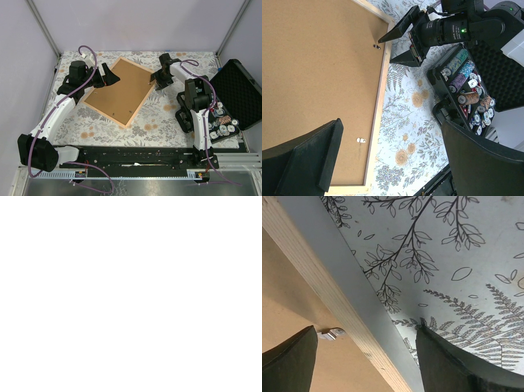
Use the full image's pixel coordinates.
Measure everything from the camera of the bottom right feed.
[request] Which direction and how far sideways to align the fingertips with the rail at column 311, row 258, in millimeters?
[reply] left by 22
